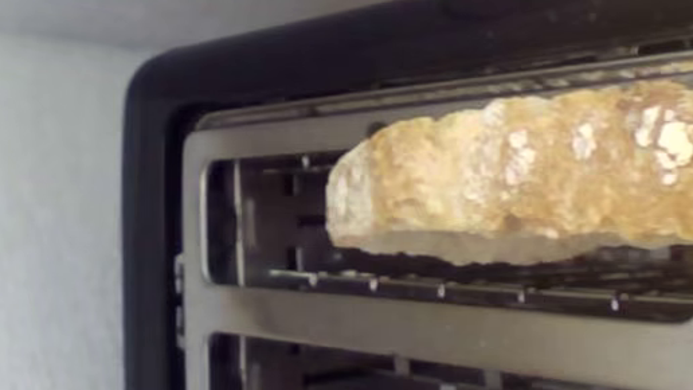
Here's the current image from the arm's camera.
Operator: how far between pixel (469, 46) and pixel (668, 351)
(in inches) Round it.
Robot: Straight line: 5 in.
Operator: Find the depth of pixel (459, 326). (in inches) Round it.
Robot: Somewhere near 14 in.
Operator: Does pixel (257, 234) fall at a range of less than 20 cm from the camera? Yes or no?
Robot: No.
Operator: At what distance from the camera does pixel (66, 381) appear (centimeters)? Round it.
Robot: Roughly 53 cm from the viewpoint.
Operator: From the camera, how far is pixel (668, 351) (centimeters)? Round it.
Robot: It's 30 cm away.
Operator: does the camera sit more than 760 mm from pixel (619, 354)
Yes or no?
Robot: No.
